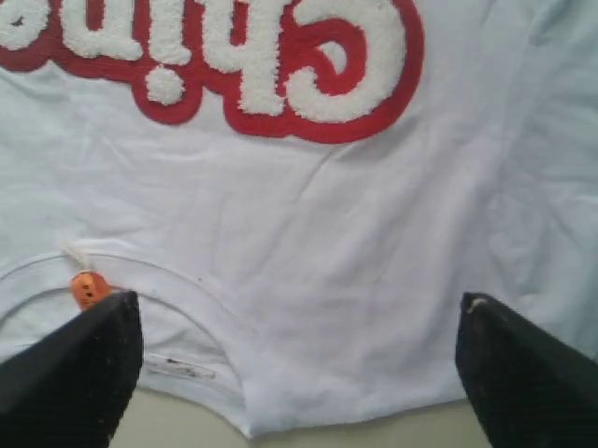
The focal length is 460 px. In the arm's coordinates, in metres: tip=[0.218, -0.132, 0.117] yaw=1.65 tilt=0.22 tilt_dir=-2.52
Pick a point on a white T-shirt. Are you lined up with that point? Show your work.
White T-shirt: at (302, 173)
Going straight down, the gripper lands at: (327, 222)
Gap right in the image ≈ -0.014 m
Gap up in the image ≈ 0.026 m
Image right, in the arm's axes = (cos(yaw), sin(yaw)) = (cos(1.65), sin(1.65)) = (-0.079, 0.997)
Image up, in the arm's axes = (-sin(yaw), cos(yaw)) = (-0.997, -0.079)
Move = gap right * image right + gap up * image up = -0.014 * (-0.079, 0.997) + 0.026 * (-0.997, -0.079) = (-0.025, -0.016) m
Target = tip + move = (0.218, -0.132) + (-0.025, -0.016) = (0.193, -0.148) m
Distance to move = sqrt((-0.025)^2 + (-0.016)^2) = 0.030 m
Lined up (within 0.02 m)? 0.030 >= 0.02, so no
